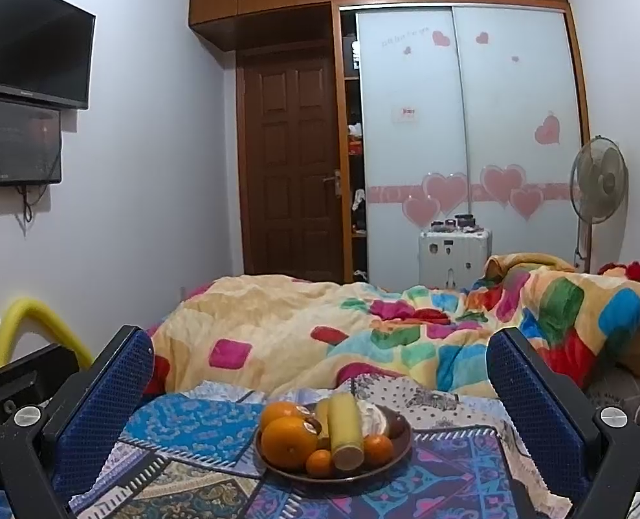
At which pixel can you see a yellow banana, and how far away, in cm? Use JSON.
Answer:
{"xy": [346, 424], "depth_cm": 42.5}

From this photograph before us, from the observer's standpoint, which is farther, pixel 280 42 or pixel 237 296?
pixel 280 42

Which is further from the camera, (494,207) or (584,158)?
(494,207)

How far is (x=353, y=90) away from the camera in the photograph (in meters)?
2.298

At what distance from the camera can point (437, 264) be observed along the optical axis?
1.956 metres

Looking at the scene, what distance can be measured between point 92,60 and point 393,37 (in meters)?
1.711

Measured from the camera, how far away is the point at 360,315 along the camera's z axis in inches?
43.61

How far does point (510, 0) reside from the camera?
188.8 cm

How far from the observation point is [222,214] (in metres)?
3.036

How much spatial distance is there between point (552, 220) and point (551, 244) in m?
0.144

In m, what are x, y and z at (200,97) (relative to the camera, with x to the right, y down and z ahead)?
(-0.853, -1.137, 2.583)

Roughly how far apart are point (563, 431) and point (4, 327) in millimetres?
1516

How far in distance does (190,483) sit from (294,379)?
40.9 centimetres

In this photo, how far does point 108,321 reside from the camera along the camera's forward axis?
5.528 ft

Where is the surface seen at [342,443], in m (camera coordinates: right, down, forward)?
(0.024, 0.196, 0.394)

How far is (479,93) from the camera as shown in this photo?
2.084 m

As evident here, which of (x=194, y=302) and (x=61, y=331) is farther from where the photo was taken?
(x=61, y=331)

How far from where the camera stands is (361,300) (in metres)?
1.240
